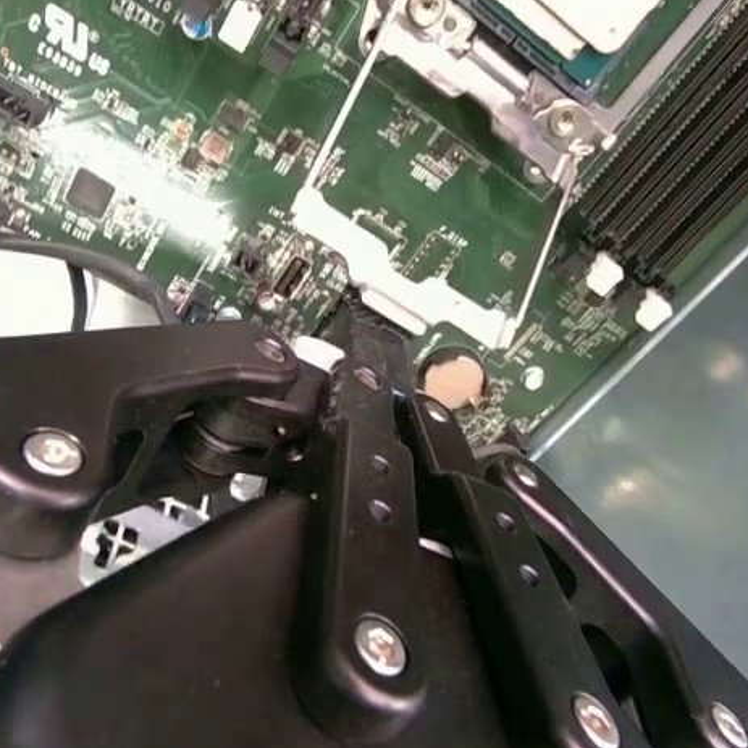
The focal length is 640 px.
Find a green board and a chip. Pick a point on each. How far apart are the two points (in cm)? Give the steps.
Green board: at (146, 91), depth ≈ 16.4 cm
Chip: at (91, 193), depth ≈ 17.7 cm
Offset across the image ≈ 2.9 cm
Depth offset = 17.7 − 16.4 = 1.3 cm
Distance = √(offset across the image² + depth offset²) = √(2.9² + 1.3²) = 3.2 cm
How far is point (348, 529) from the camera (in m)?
0.08
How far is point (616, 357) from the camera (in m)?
0.21
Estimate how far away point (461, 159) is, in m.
0.17
